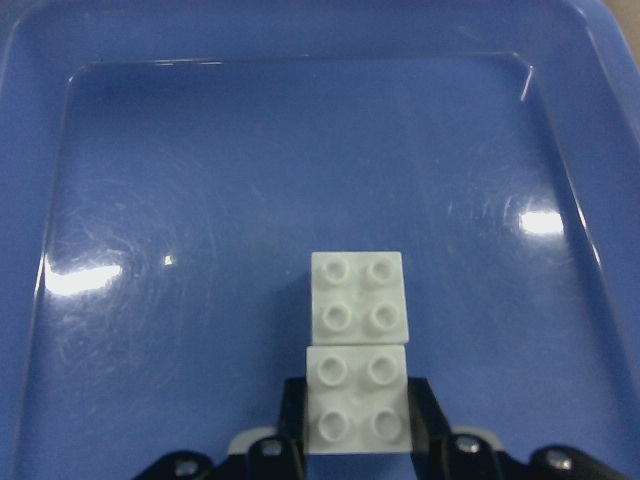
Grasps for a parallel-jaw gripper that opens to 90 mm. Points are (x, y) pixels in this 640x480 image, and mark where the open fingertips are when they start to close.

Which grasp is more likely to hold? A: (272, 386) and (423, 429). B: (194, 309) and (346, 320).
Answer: A

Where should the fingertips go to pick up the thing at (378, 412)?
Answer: [[274, 344], [428, 353]]

